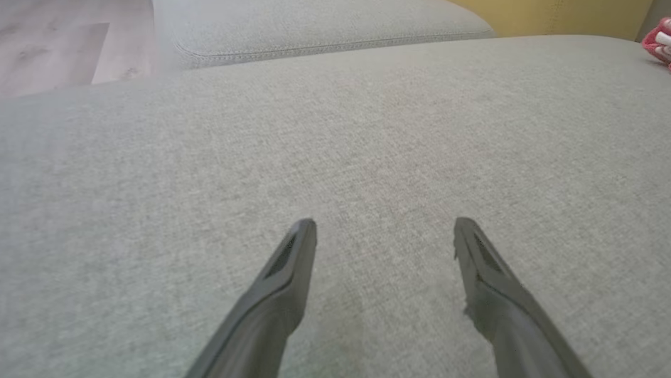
- What is the range offset of the spot at pixel (3,14) behind the spot at pixel (627,20)?
- 147.3 cm.
- How far from the camera would you say the spot at pixel (593,110) is?
- 20.5 cm.
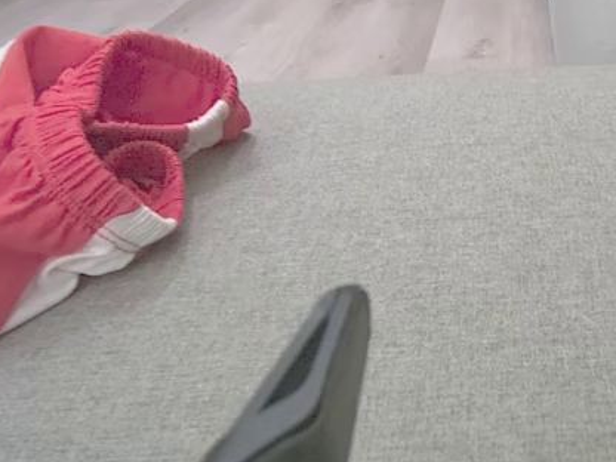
- What is the range offset of the spot at pixel (67,99) behind the spot at pixel (409,270)?
- 6.9 cm.
- How far from the camera would you say the spot at pixel (455,350) is?
- 20.7 cm.
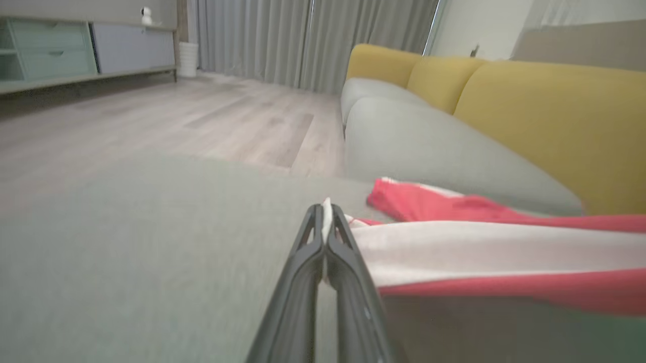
- How far from the camera would you say the spot at pixel (271,35) is?
- 312.7 cm.
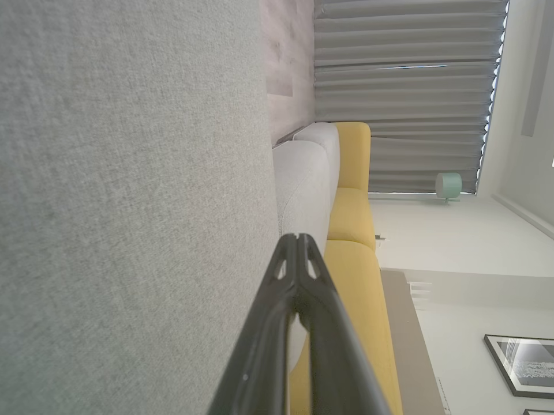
- How far from the camera would you say the spot at pixel (395,147) is?
- 344.2 cm.
